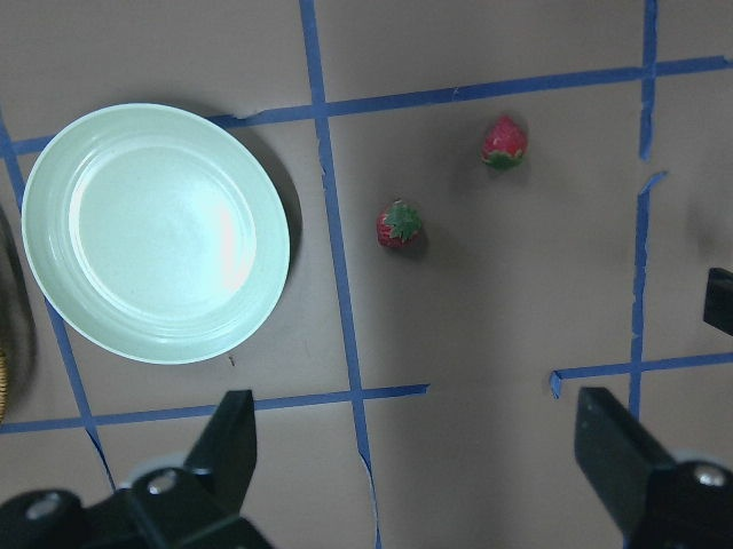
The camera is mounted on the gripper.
Given the plate at (156, 243) and the small red strawberry at (505, 145), the object that is smaller in reality is the small red strawberry.
The horizontal direction the plate at (156, 243) must move in the image to reach the small red strawberry at (505, 145) is right.
Looking at the image, the small red strawberry at (505, 145) is positioned relative to the plate at (156, 243) in this vertical direction: up.
